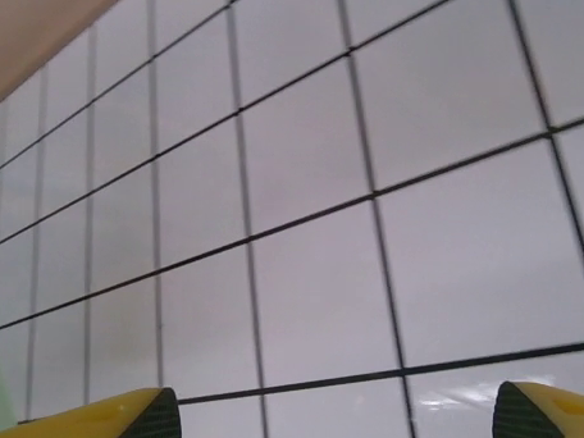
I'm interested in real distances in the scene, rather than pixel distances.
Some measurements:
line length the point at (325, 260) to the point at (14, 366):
39.1 cm
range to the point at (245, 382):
32.7 cm
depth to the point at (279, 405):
30.7 cm
